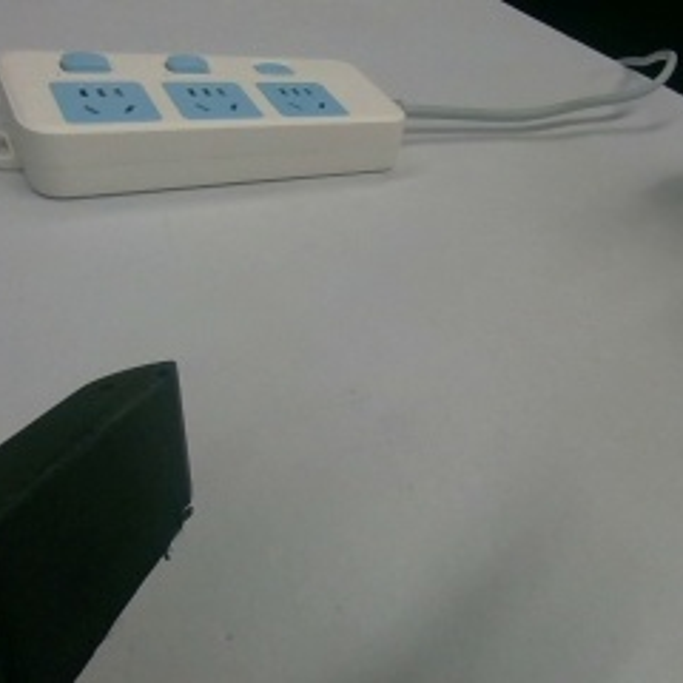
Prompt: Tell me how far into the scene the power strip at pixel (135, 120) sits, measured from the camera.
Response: Roughly 23.5 cm.

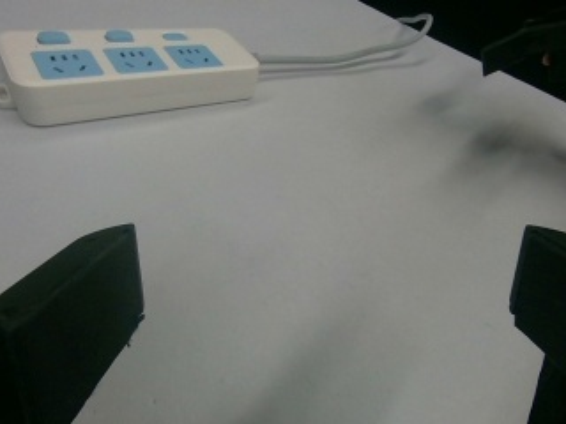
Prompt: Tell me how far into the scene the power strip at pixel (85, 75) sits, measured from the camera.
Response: Roughly 23.2 cm.

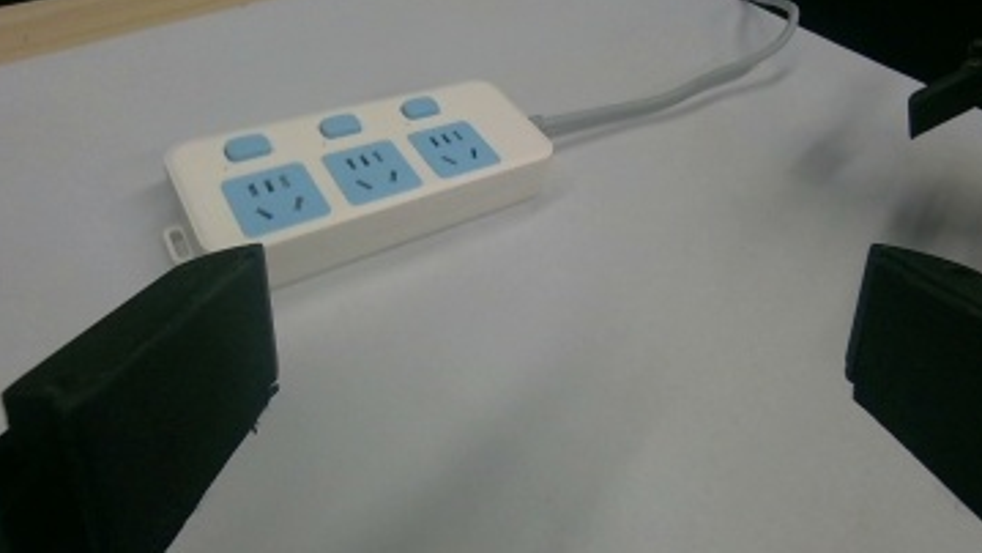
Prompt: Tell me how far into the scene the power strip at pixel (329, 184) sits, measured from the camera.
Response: Roughly 24.9 cm.

